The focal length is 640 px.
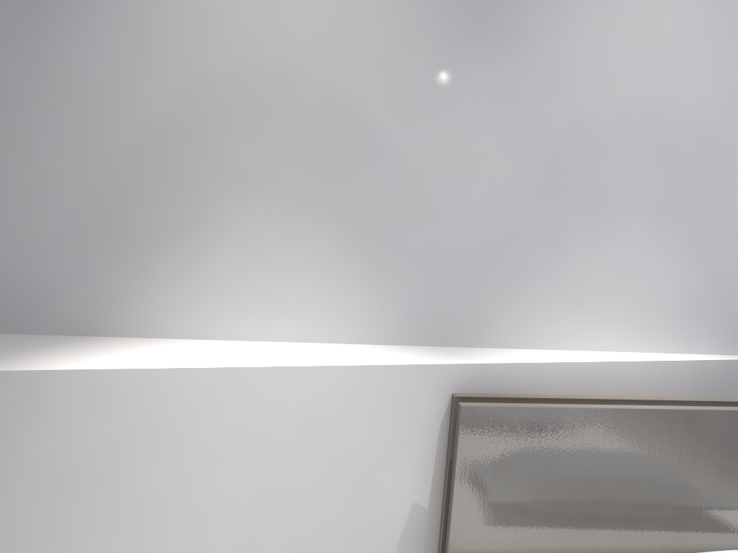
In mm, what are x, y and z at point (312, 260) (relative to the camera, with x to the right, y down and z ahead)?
(-145, -42, 1639)

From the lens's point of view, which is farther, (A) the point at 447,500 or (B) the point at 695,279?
(B) the point at 695,279

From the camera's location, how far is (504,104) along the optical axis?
5.33 ft

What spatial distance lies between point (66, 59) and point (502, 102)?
1046 mm

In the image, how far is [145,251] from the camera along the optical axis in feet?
5.18

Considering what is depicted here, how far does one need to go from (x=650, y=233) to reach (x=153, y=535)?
1488mm

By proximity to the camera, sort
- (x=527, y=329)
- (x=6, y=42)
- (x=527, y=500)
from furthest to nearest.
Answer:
(x=527, y=329)
(x=527, y=500)
(x=6, y=42)

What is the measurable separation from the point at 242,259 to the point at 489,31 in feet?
2.75

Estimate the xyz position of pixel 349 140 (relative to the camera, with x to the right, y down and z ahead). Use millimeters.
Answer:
(-47, -340, 1589)

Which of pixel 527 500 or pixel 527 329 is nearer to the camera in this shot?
pixel 527 500

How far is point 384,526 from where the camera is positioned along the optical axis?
64.9 inches

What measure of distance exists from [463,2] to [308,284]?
797 mm

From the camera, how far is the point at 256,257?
162 centimetres

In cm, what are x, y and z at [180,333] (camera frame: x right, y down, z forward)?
(-48, 14, 163)

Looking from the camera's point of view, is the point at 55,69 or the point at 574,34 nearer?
the point at 55,69

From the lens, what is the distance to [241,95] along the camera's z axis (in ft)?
5.03

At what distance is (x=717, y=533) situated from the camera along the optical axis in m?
1.69

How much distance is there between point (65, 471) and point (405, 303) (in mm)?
895

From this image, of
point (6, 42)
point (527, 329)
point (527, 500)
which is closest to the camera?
point (6, 42)

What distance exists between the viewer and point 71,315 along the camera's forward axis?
5.20ft

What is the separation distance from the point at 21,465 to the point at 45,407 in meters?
0.14

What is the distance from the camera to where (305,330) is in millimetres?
1674

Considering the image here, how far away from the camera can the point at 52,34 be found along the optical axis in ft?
4.76
